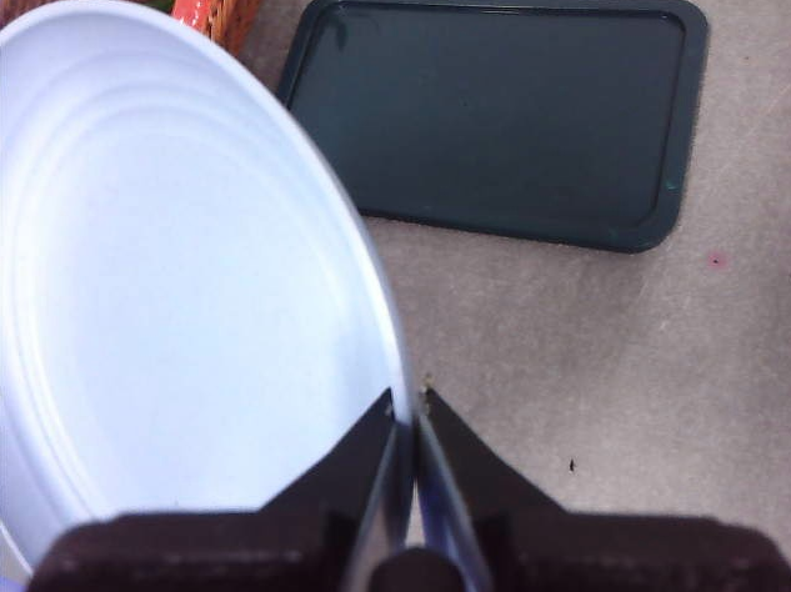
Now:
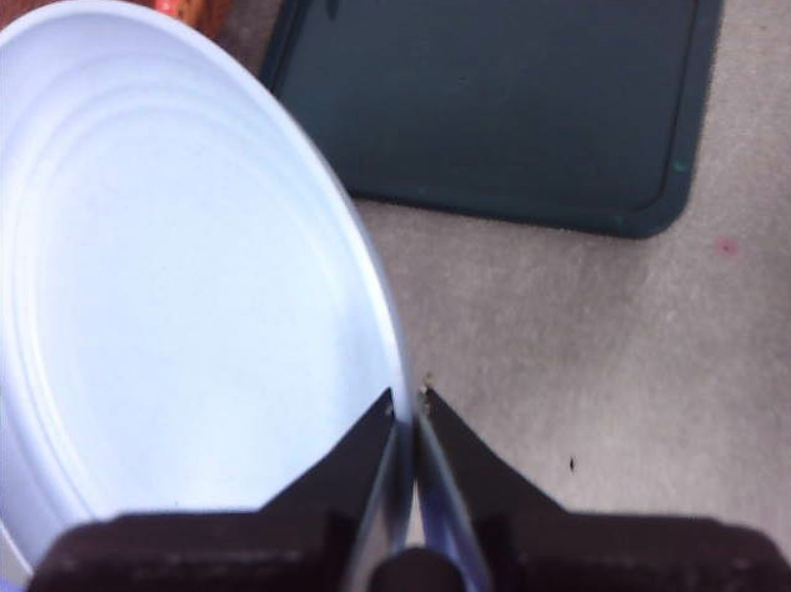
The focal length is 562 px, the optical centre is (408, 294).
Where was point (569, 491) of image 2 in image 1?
[569, 491]
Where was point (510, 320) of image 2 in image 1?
[512, 329]
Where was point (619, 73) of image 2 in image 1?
[612, 99]
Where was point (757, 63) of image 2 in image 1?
[742, 89]
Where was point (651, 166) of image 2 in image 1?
[643, 185]
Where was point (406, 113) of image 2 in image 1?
[413, 135]
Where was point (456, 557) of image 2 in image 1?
on the gripper
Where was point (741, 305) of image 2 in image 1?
[730, 314]
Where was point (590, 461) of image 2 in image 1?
[589, 462]
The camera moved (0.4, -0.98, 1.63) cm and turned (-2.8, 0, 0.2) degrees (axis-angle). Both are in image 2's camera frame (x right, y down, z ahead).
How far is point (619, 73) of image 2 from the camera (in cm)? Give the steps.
In image 1: (612, 99)
Lens distortion: small
Without the rotation = (612, 99) rotated by (2.8, 0, -0.2) degrees = (615, 67)
Disparity in y = 67 − 73 = -6 px, too small to triangulate
Depth ≈ 32.3 cm
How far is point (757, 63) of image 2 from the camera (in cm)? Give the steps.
In image 1: (742, 89)
Lens distortion: small
Without the rotation = (742, 89) rotated by (2.8, 0, -0.2) degrees = (748, 56)
Disparity in x = 748 − 757 = -9 px, too small to triangulate
Depth ≈ 30.8 cm
